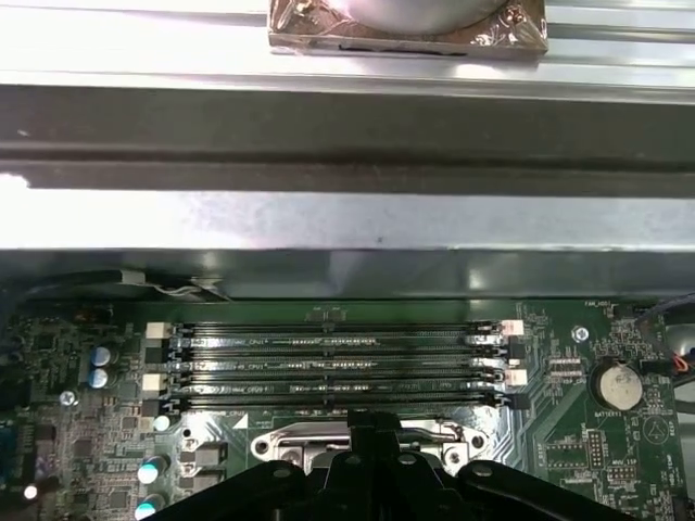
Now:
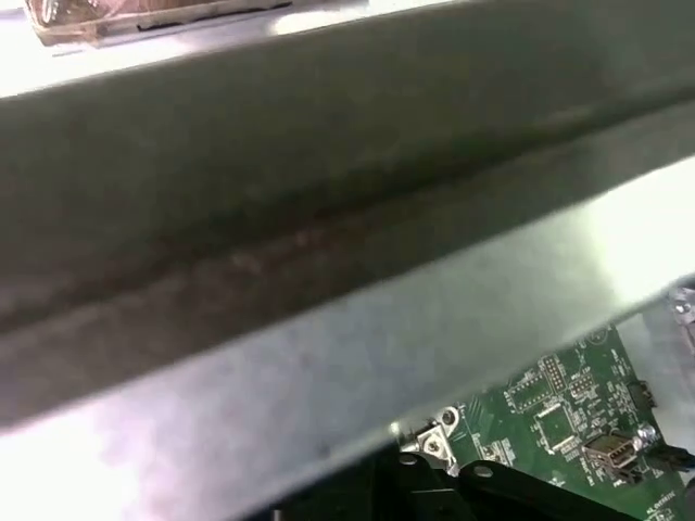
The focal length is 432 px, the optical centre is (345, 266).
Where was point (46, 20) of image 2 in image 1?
[278, 27]
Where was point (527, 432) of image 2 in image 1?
hidden
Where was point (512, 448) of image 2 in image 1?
hidden
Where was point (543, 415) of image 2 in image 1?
[570, 482]
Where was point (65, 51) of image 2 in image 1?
[282, 52]
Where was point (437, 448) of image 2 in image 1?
[457, 461]
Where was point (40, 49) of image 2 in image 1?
[266, 46]
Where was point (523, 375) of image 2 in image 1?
[563, 436]
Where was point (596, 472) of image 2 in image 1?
out of view
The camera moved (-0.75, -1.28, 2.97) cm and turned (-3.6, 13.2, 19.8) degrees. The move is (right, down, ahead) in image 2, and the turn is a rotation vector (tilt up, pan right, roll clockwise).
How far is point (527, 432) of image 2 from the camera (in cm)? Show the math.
In image 1: hidden, so can't triangulate
Depth by eye ≈ 18.4 cm
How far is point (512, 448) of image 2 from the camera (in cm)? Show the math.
In image 1: hidden, so can't triangulate
Depth by eye ≈ 18.1 cm
